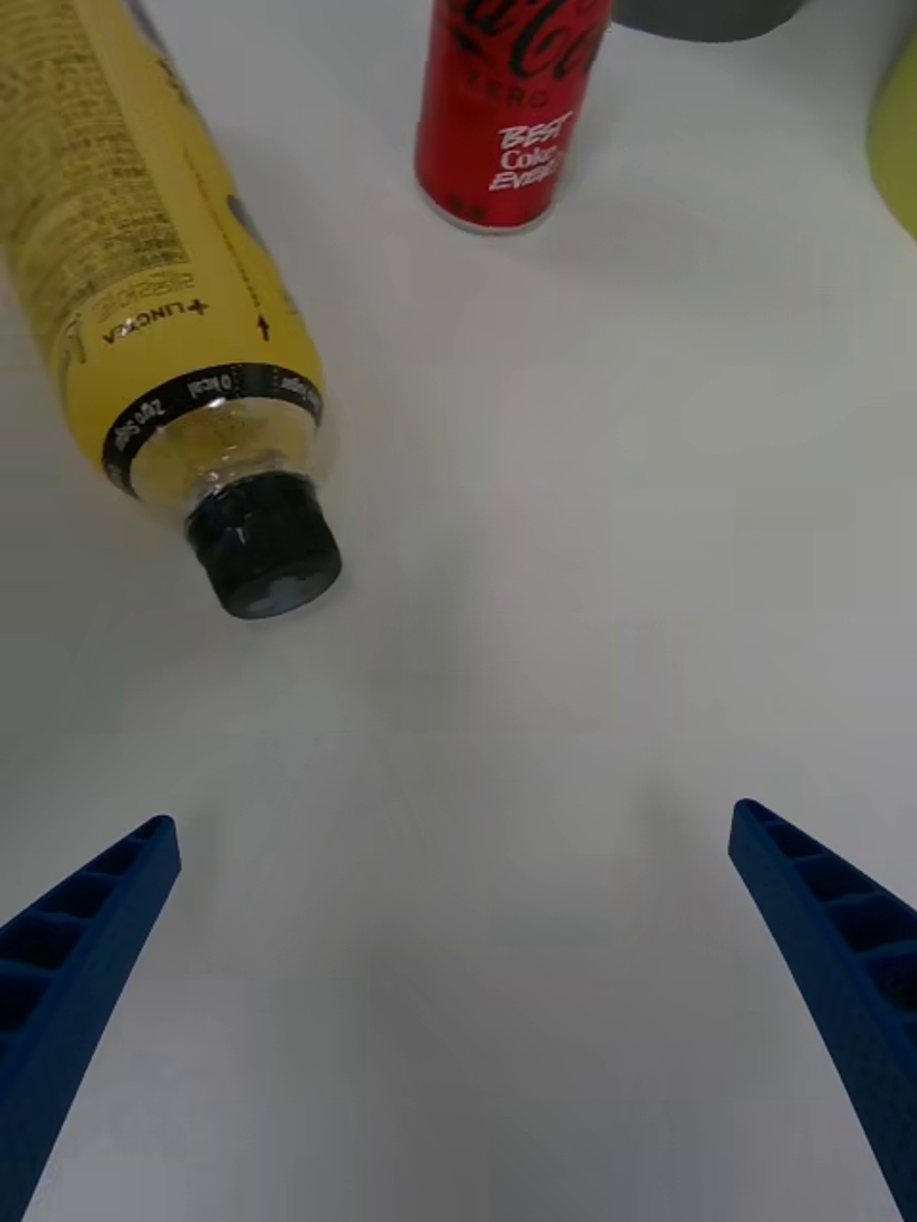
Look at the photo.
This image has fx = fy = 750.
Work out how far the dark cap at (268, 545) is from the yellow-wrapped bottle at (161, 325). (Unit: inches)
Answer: around 2.0 inches
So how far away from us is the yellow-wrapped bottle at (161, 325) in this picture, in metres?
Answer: around 0.157 metres
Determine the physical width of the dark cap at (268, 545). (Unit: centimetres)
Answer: around 2.9 centimetres
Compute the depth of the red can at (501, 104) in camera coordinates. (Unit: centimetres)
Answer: around 22.0 centimetres
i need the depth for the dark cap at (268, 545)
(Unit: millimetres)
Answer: around 162 millimetres
